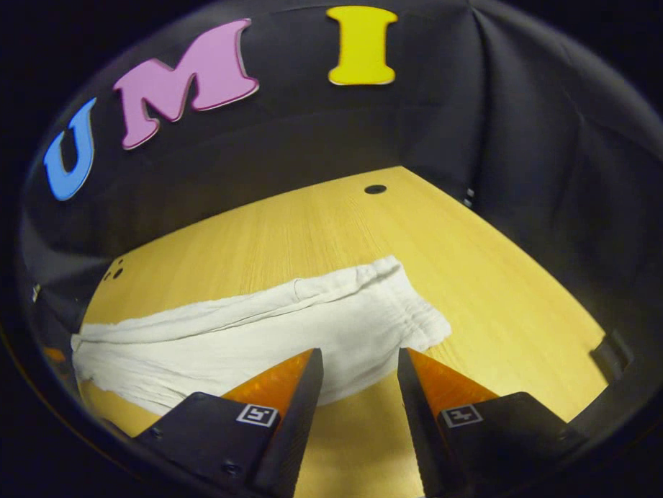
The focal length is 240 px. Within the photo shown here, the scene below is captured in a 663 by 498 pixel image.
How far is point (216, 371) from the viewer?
8.27 inches

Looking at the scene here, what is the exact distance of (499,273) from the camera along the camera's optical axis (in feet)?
0.828

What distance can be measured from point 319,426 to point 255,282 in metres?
0.259

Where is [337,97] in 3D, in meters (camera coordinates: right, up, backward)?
(0.001, 0.407, -0.439)

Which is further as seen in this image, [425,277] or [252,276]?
[252,276]

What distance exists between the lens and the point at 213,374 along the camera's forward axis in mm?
207

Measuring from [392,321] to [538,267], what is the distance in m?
0.242

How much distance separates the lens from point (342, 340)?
0.229m

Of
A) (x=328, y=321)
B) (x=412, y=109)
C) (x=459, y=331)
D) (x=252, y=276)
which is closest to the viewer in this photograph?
(x=459, y=331)

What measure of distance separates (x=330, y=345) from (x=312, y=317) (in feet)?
0.161

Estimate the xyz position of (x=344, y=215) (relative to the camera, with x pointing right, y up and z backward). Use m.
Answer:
(0.026, 0.076, -0.465)

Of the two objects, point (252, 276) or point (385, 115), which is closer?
point (252, 276)

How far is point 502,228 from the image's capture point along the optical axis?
55.6cm

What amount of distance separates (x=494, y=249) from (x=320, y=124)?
0.489 metres

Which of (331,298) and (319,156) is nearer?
(331,298)

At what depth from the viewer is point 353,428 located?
149 mm

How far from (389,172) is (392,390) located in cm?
61.5

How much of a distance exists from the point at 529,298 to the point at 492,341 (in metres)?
0.092

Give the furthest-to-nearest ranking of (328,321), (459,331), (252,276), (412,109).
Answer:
(412,109)
(252,276)
(328,321)
(459,331)

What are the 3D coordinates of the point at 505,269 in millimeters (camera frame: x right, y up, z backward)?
(240, -32, -253)

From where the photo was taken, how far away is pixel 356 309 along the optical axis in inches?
10.17

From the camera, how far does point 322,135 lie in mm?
516

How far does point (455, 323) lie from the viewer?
0.216 metres
